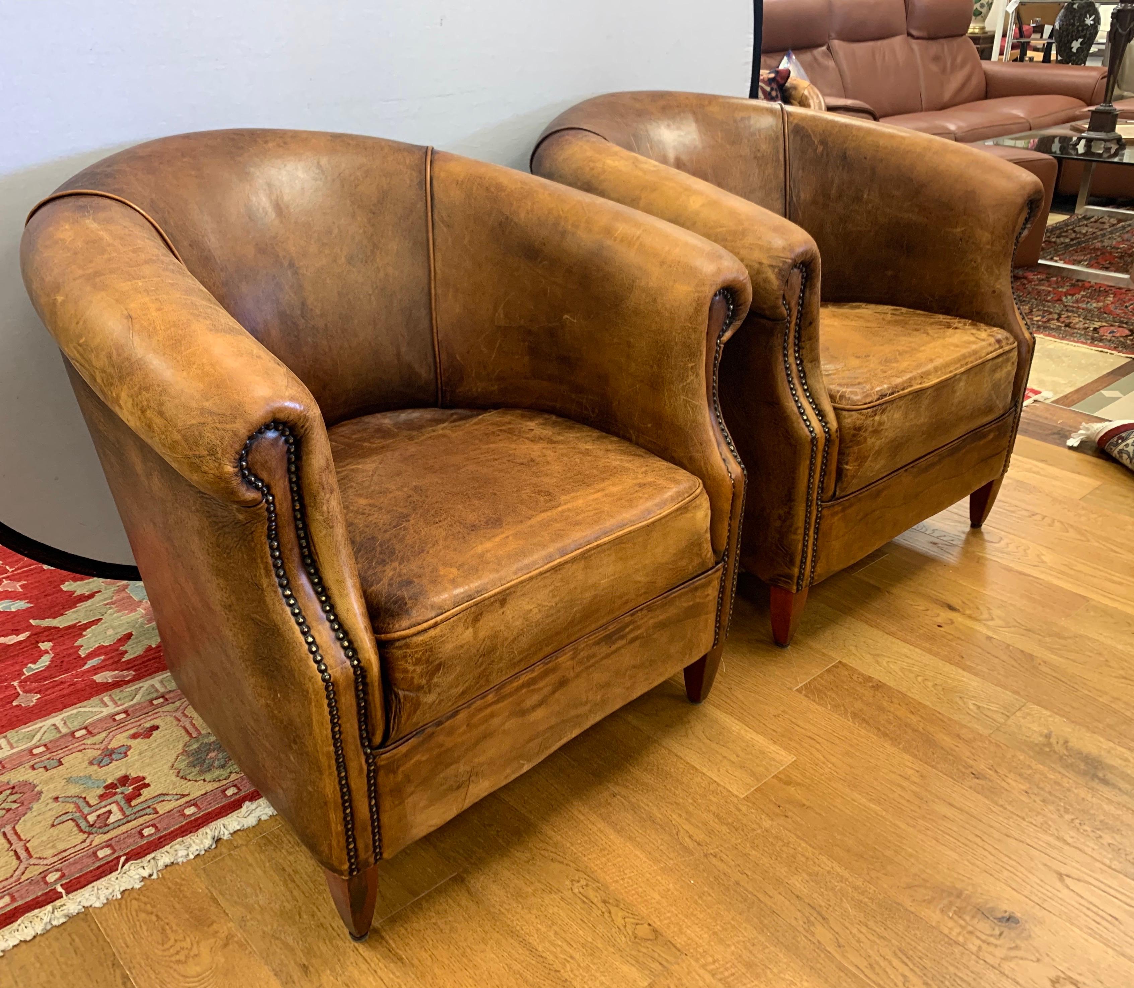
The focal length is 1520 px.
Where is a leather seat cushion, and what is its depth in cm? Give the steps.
Pixel: (503, 541)
Edge pixels: (359, 568), (707, 500)
Span in the image = sqrt((707 - 359)^2 + (568 - 500)^2) = 355 px
Actual span: about 42.0 cm
Depth = focal length * actual span / span in the image = 1520 * 42.0 / 355 = 179.8 cm
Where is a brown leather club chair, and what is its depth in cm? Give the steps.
Pixel: (396, 460)
Edge pixels: (169, 142), (583, 726)
Span in the image = sqrt((583 - 169)^2 + (726 - 142)^2) = 716 px
Actual span: about 86.9 cm
Depth = focal length * actual span / span in the image = 1520 * 86.9 / 716 = 184.5 cm
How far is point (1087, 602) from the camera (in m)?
2.368
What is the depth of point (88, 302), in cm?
160.1
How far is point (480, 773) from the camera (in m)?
1.790
